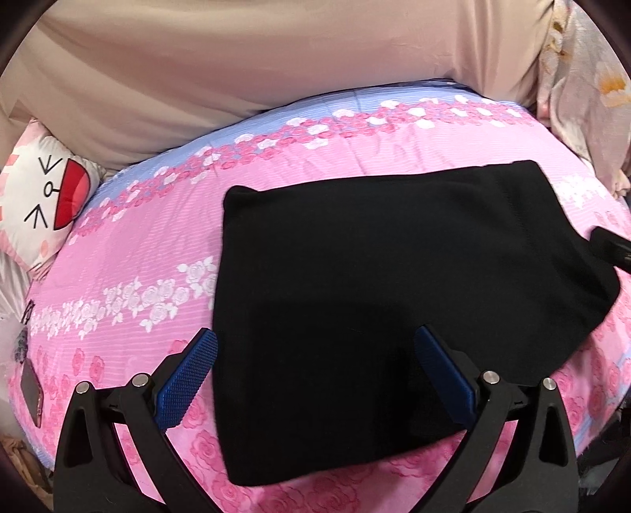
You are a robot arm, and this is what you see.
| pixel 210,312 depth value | 19 cm |
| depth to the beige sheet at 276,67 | 33 cm |
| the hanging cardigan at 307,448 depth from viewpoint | not in this picture |
